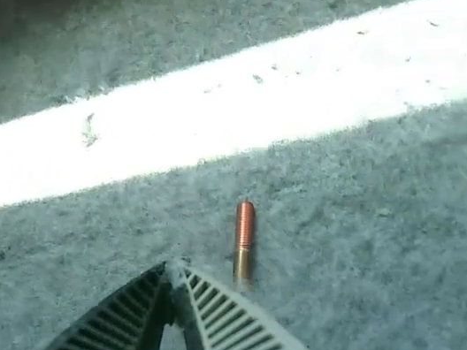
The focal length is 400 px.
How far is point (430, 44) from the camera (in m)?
0.244
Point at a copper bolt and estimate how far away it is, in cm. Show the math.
Position in the image: (245, 209)
Opposite edges: (242, 287), (245, 201)
Size in the image = sqrt((245 - 242)**2 + (287 - 201)**2) = 86 px
Real size ~ 4.9 cm
Distance from the camera = focal length * real size / size in the image = 400 * 4.9 / 86 = 22.8 cm
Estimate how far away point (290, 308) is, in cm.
21.2
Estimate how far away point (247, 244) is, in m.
0.220
